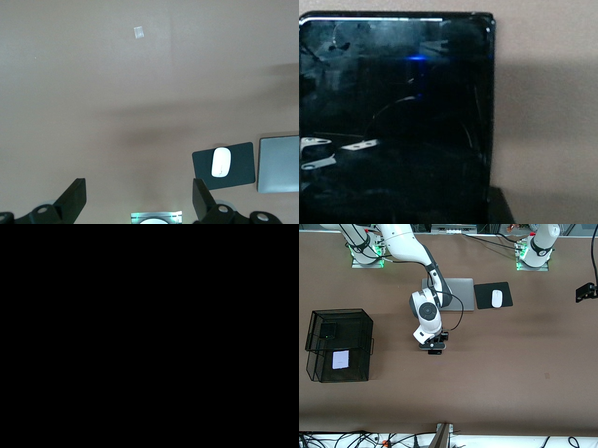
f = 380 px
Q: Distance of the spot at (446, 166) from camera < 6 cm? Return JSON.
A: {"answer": false}
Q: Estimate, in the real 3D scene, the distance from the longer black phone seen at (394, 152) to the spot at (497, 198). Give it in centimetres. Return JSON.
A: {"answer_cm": 4.2}
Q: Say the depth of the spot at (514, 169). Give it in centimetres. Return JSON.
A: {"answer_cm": 15.4}
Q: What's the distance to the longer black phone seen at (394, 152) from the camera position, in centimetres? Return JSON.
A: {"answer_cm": 13.9}
